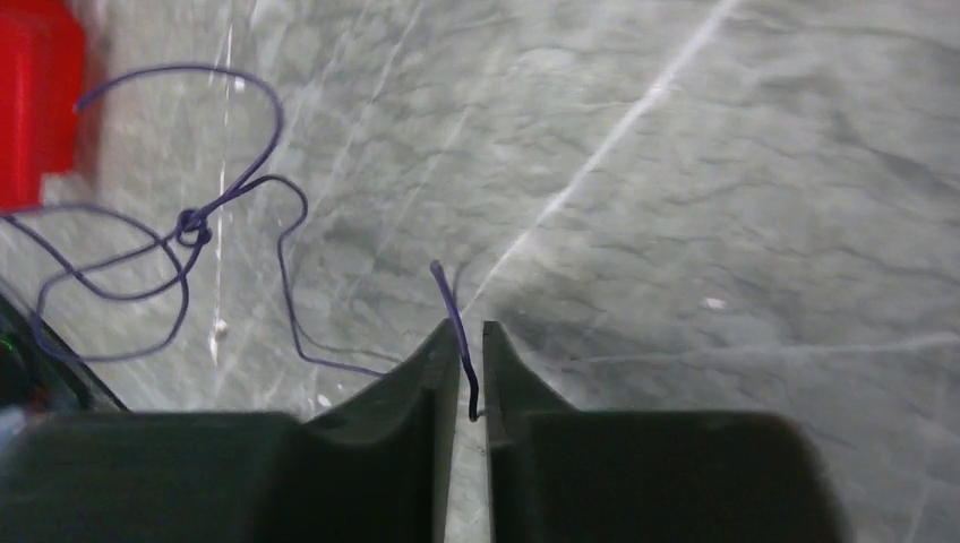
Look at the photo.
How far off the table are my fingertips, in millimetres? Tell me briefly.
The drop is 15mm.
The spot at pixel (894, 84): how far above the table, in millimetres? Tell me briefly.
It's 0mm up.
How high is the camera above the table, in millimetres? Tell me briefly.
The camera is at 132mm.
